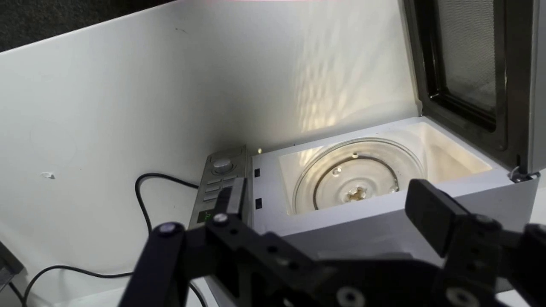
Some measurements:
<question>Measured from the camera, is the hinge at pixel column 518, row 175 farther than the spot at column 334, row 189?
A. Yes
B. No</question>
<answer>B</answer>
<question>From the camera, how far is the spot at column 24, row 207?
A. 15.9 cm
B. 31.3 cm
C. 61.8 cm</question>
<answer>C</answer>
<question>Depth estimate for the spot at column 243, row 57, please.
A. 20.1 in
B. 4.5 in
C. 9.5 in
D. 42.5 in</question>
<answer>A</answer>
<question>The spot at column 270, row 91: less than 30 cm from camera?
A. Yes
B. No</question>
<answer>B</answer>
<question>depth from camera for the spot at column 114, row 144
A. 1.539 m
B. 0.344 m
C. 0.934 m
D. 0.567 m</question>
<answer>D</answer>
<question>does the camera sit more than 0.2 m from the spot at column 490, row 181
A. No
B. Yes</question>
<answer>B</answer>
